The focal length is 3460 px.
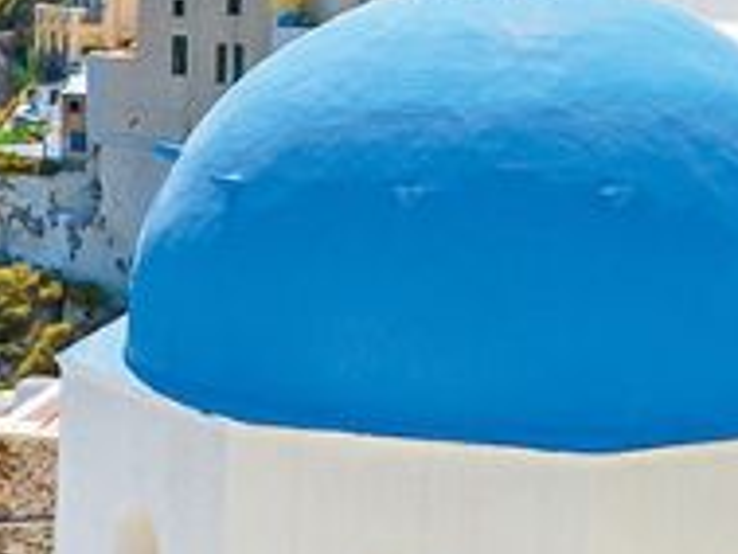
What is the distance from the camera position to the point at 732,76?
14383 millimetres

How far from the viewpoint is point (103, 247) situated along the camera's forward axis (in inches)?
1697

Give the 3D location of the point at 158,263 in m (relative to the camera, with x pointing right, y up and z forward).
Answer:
(-0.85, 0.06, 14.44)

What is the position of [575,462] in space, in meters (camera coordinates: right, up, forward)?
(0.72, -0.68, 13.35)

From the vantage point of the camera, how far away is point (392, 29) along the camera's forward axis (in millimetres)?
14413

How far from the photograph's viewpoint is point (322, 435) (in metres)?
13.5

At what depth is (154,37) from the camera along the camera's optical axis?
43.6 meters

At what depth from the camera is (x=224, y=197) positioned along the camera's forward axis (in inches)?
556

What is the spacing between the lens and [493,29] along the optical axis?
14.2 meters

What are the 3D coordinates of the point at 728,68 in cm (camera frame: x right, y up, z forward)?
(135, 82, 1445)

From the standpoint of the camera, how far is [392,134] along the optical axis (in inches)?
543

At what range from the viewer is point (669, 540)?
1362 centimetres
